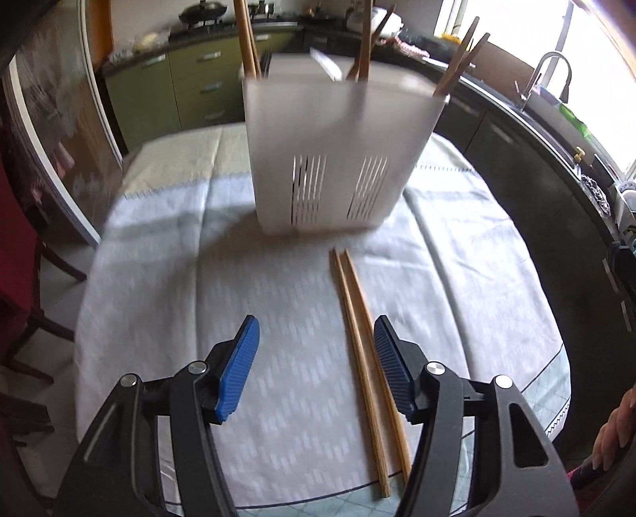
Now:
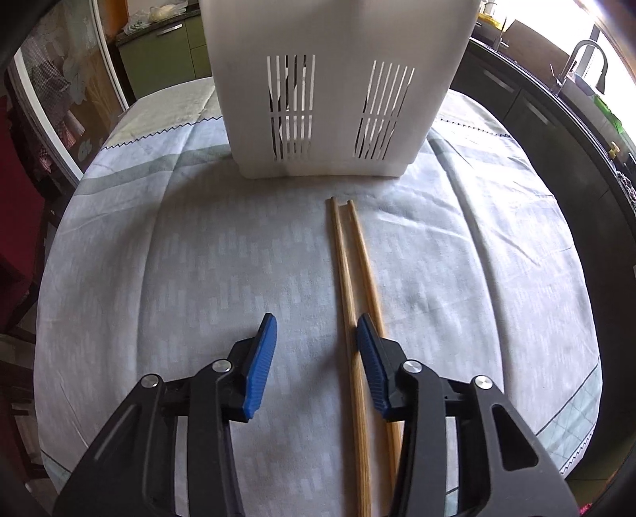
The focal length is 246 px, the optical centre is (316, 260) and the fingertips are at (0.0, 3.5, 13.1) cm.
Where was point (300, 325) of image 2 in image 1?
[322, 339]
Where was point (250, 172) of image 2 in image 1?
[270, 231]
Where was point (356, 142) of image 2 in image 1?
[349, 210]
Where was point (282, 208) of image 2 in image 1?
[298, 258]
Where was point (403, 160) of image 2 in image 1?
[382, 216]
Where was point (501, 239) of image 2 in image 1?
[458, 265]
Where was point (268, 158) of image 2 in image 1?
[286, 224]
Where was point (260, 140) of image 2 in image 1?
[283, 211]
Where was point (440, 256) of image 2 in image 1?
[411, 284]
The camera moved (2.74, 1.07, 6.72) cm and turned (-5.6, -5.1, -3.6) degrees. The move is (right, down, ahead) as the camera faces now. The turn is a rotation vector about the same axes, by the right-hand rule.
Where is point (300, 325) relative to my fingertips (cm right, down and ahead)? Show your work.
In image 1: (322, 339)
Lens distortion: small
With the camera's turn undone = (322, 339) rotated by (5.6, 5.1, 3.6) degrees = (339, 314)
Shift in x = 339 - 300 = 39 px
Pixels from centre = 339 - 316 = 23 px
Depth = (focal length * move right - pixels from centre * move ahead) / shift = (246 * 2.74 - 23 * 6.72) / 39 = (674.04 - 154.56) / 39 = 519.48 / 39 = 13.3 cm
Right of the camera = (x - centre x) * depth / focal length = (300 - 316) * 13.3 / 246 = -0.9 cm
Down from the camera = (y - centre y) * depth / focal length = (325 - 260) * 13.3 / 246 = 3.5 cm
Offset = (right, down, depth) - fingertips = (-0.9, 3.5, 13.3) - (0.0, 3.5, 13.1) = (-0.9, 0.0, 0.2) cm
Would closing now pinch that exact spot? yes
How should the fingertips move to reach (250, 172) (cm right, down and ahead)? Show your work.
In image 1: (270, 231)
Lens distortion: too large to triangulate
Estimated depth: about 16.5 cm
Right of the camera: about -4.8 cm
Down from the camera: about -6.4 cm
Offset = (right, down, depth) - fingertips = (-4.8, -6.4, 16.5) - (0.0, 3.5, 13.1) = (-4.8, -9.9, 3.4) cm
Would closing now pinch that exact spot? no
